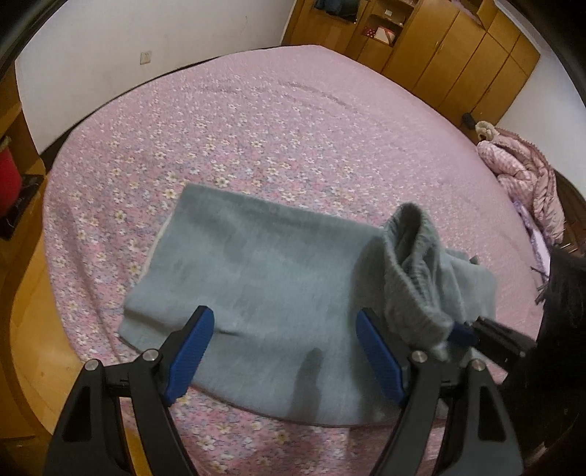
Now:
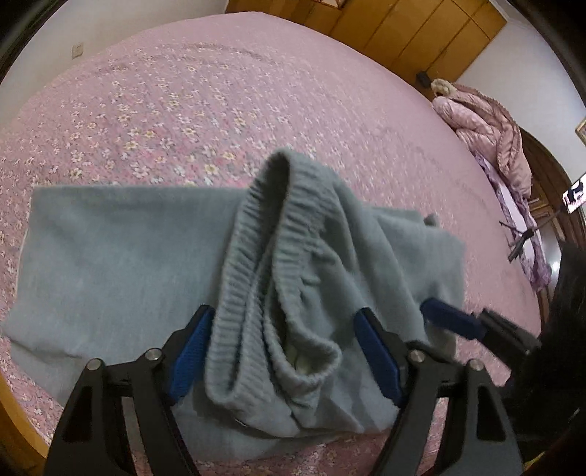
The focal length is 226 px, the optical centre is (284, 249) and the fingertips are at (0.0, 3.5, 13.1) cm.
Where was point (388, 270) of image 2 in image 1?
[451, 289]
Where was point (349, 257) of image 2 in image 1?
[433, 277]
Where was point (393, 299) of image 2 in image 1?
[453, 310]
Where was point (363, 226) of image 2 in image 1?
[440, 258]
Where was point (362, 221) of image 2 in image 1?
[439, 254]
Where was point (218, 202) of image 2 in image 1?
[355, 232]
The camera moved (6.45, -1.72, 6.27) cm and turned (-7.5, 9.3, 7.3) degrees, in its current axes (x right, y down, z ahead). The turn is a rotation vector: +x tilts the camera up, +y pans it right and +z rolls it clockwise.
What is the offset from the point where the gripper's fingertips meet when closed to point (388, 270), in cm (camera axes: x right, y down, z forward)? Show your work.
Same point in image 1: (451, 289)
Lens distortion: too large to triangulate
Estimated depth ≈ 12.9 cm
Right of the camera ≈ 6.5 cm
Down from the camera ≈ 1.3 cm
Offset = (right, down, depth) − fingertips = (6.5, 1.3, 12.9) − (0.0, 3.5, 13.1) = (6.5, -2.2, -0.2) cm
Between the fingers? no
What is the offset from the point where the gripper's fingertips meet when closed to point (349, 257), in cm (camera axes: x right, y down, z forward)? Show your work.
Same point in image 1: (433, 277)
Lens distortion: too large to triangulate
Estimated depth ≈ 12.3 cm
Right of the camera ≈ 3.7 cm
Down from the camera ≈ 0.5 cm
Offset = (right, down, depth) − fingertips = (3.7, 0.5, 12.3) − (0.0, 3.5, 13.1) = (3.7, -3.0, -0.8) cm
Between the fingers? no
